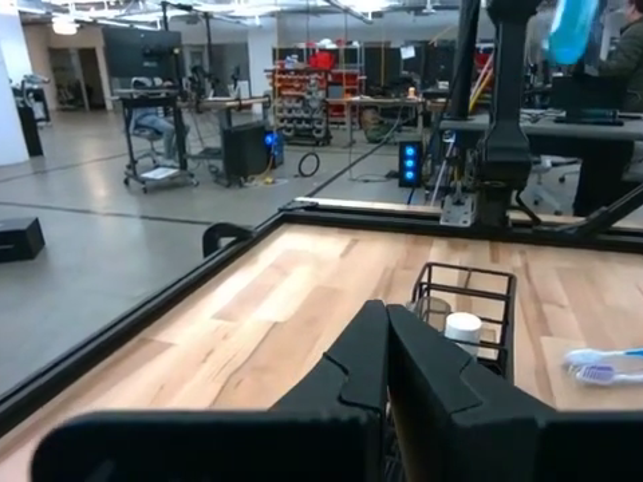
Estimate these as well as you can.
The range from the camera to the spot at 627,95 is 118 centimeters.
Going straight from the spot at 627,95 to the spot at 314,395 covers 149 centimeters.
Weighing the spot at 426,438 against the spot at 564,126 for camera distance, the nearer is the spot at 426,438.
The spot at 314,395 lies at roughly 6 centimeters from the camera.
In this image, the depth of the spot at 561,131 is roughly 103 centimeters.
